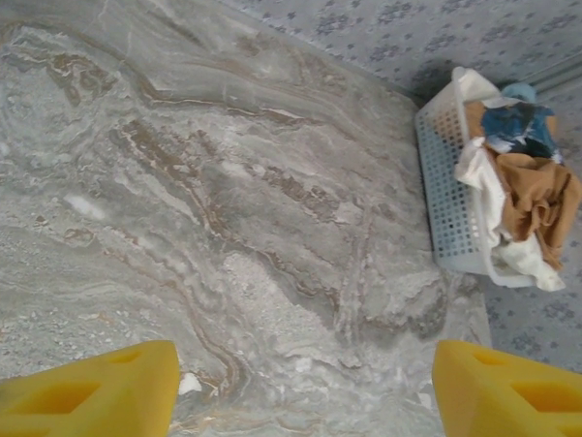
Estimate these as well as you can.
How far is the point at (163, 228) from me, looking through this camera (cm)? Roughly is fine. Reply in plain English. The distance between the lens and the point at (163, 228) is 36 centimeters.
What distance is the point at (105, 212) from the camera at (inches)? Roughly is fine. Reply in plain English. In this image, the depth of the point at (105, 212) is roughly 13 inches.
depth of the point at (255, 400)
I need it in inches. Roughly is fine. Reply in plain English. In this image, the depth of the point at (255, 400) is roughly 15 inches.
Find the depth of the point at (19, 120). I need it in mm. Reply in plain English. Seen from the camera, the point at (19, 120) lies at a depth of 304 millimeters.
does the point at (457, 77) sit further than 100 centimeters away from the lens no
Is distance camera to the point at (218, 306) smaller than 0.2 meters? no
